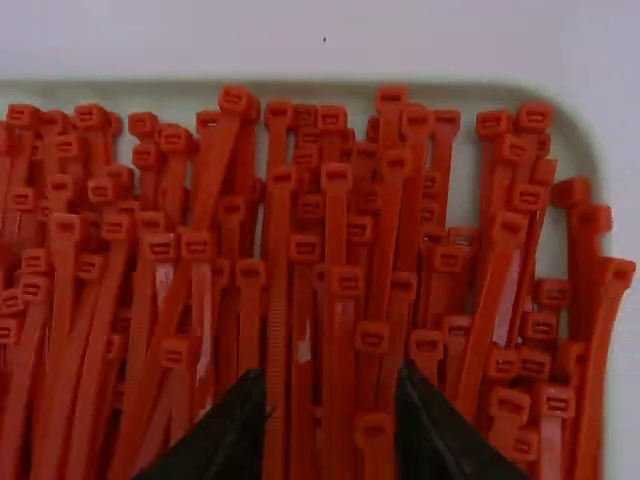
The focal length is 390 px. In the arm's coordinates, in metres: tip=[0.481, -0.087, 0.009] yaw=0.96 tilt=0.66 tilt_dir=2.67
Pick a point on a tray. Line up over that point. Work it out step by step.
Tray: at (151, 95)
Going straight down, the gripper lands at: (335, 377)
Offset right in the image ≈ -0.067 m
Offset up in the image ≈ 0.096 m
Image right, in the arm's axes = (cos(yaw), sin(yaw)) = (cos(0.96), sin(0.96)) = (0.574, 0.819)
Image up, in the arm's axes = (-sin(yaw), cos(yaw)) = (-0.819, 0.574)
Move = offset right × image right + offset up × image up = -0.067 × (0.574, 0.819) + 0.096 × (-0.819, 0.574) = (-0.117, 0.000) m
Target = tip + move = (0.481, -0.087) + (-0.117, 0.000) = (0.364, -0.087) m
Length of the move = √((-0.117)² + 0.000²) = 0.117 m
Already lined up (within 0.02 m)? 0.117 ≥ 0.02, so no
